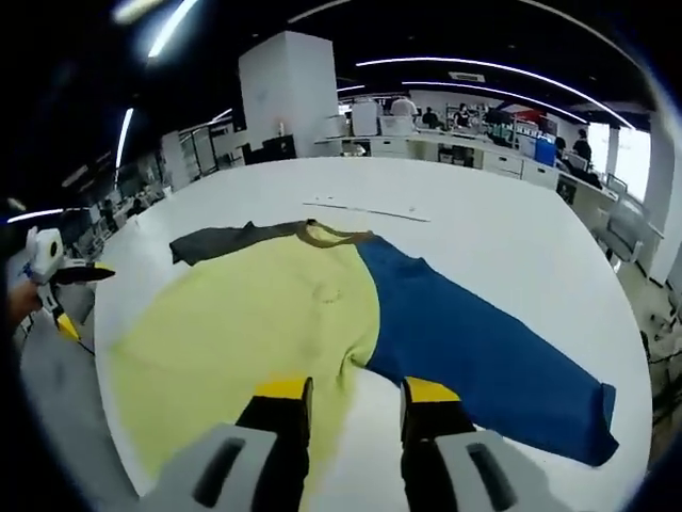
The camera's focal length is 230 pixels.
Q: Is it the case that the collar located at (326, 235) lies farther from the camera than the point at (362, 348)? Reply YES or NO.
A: YES
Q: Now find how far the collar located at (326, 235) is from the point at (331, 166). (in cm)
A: ~56.4 centimeters
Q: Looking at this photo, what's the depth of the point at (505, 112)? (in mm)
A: ~3122 millimeters
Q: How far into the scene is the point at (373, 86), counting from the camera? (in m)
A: ~4.194 meters
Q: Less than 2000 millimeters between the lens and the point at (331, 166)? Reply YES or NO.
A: YES
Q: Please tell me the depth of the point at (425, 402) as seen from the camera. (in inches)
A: ~3.1 inches
